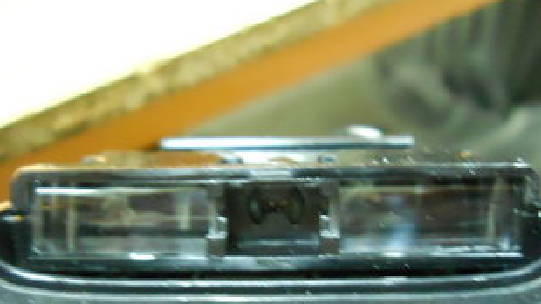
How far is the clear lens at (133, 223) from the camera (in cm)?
11.4
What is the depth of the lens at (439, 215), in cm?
11.4
